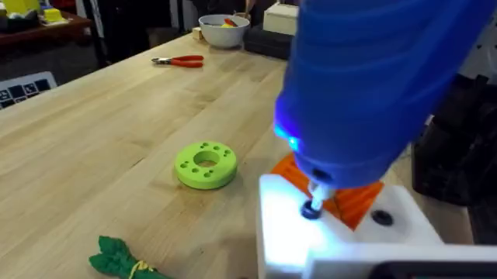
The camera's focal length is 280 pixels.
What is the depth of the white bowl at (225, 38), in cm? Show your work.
True span: about 12.5 cm
Edges: (202, 31), (245, 31)
Apparent span = 245 - 202 = 43 px
Distance from the camera = focal length * true span / apparent span = 280 * 12.5 / 43 = 81.4 cm
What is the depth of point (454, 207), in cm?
38.5
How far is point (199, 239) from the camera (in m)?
0.325
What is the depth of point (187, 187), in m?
0.390
